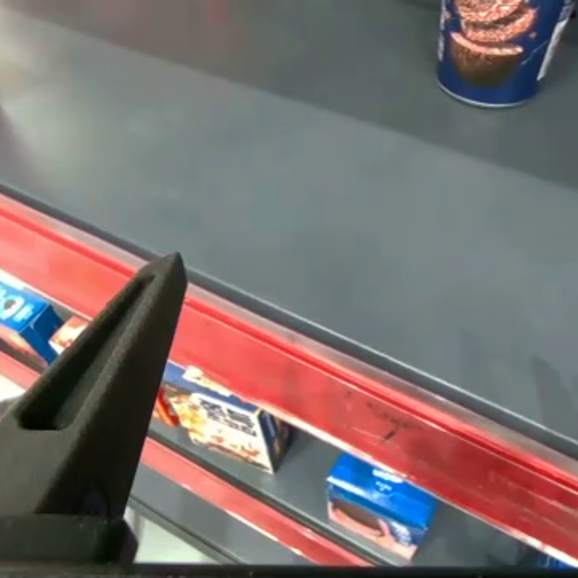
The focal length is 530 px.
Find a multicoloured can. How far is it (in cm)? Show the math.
Pixel: (496, 32)
Opposite edges: (439, 53), (553, 53)
Size in the image = 553 - 439 = 114 px
True size ≈ 6.7 cm
Distance = focal length · true size / size in the image = 530 · 6.7 / 114 = 31.1 cm
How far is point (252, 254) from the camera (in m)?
0.248
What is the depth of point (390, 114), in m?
0.312
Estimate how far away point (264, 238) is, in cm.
25.4
